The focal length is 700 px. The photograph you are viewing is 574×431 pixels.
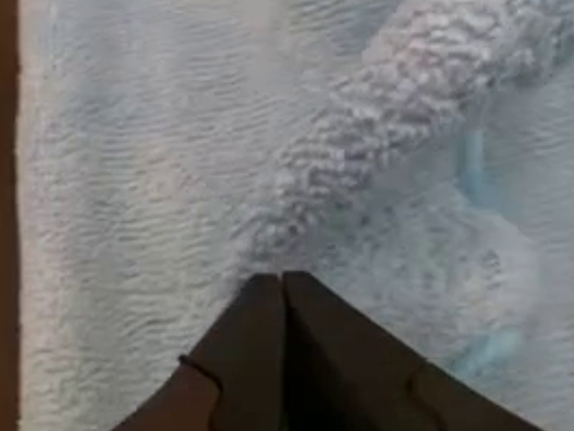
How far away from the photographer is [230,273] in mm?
135

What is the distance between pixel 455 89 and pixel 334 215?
0.102 feet

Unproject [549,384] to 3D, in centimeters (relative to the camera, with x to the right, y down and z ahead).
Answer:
(4.7, 3.1, 13.5)

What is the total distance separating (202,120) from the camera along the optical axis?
15.2cm

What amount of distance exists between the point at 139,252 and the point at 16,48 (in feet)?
0.255

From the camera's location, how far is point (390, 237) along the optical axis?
13.6 centimetres

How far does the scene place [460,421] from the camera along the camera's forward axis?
64 mm

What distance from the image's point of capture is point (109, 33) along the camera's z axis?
0.159 meters

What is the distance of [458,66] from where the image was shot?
12.7 cm

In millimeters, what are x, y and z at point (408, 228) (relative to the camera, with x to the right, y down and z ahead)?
(23, 2, 137)

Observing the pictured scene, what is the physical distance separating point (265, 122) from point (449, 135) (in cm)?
3.9

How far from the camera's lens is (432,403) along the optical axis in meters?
0.067

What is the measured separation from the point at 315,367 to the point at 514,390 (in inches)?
2.63

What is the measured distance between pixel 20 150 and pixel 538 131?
0.108 metres

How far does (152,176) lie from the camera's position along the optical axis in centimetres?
14.5

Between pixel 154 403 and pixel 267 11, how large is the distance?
11.7cm

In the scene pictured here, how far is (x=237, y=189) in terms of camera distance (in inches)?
5.68

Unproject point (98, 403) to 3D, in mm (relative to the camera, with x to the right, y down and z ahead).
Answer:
(-35, 35, 129)
